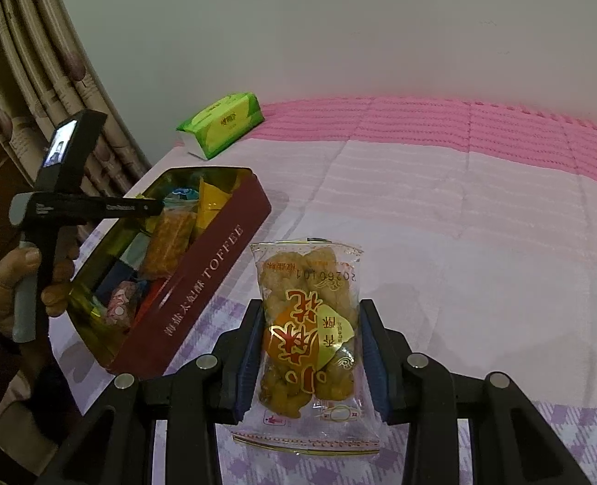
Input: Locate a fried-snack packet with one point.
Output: (307, 328)
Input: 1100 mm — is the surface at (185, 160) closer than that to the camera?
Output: Yep
